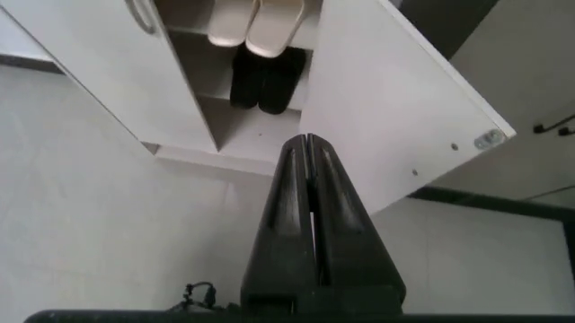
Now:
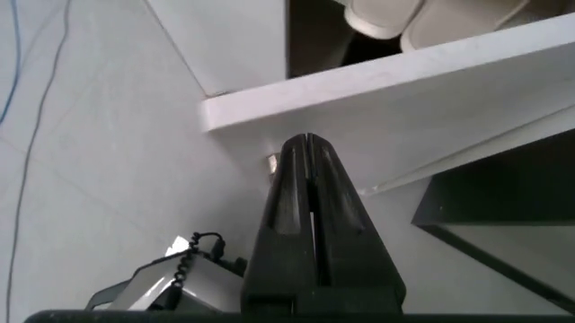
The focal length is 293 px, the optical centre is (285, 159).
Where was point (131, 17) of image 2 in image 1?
[55, 102]
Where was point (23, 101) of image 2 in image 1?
out of view
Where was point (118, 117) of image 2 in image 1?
[64, 190]
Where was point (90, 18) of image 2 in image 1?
[13, 113]
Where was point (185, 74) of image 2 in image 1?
[119, 135]
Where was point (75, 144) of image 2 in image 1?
[25, 228]
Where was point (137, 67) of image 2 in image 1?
[72, 142]
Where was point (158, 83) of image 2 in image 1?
[96, 150]
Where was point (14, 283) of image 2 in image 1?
out of view
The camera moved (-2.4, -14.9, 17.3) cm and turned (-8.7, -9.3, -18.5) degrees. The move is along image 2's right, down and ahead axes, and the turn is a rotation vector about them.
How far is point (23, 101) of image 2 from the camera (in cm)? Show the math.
Match in image 1: out of view, so can't triangulate
Depth ≈ 107.9 cm
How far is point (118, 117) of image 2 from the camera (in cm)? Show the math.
Match in image 1: (64, 190)
Lens distortion: small
With the camera's turn undone = (64, 190) rotated by (8.7, 9.3, 18.5) degrees = (136, 87)
Shift in y = 87 - 117 = -30 px
Pixels from centre = 87 - 159 = -72 px
Depth = (focal length * move down - pixels from centre * move ahead) / shift = (293 * (-14.9) - (-72) * 17.3) / (-30) = (-4365.7 - (-1245.6)) / (-30) = -3120.1 / (-30) = 104.0 cm
